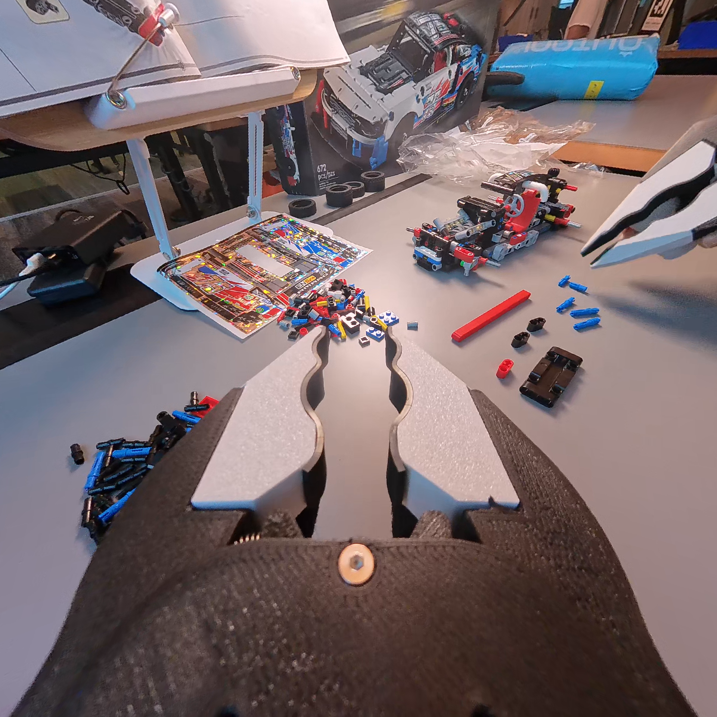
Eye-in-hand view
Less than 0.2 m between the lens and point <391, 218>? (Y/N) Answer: N.
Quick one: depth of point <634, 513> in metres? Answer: 0.162 m.
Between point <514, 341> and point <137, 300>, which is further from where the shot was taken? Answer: Point <137, 300>.
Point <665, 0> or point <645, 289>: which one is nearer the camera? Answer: Point <645, 289>.
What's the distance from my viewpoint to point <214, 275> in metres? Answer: 0.340 m.
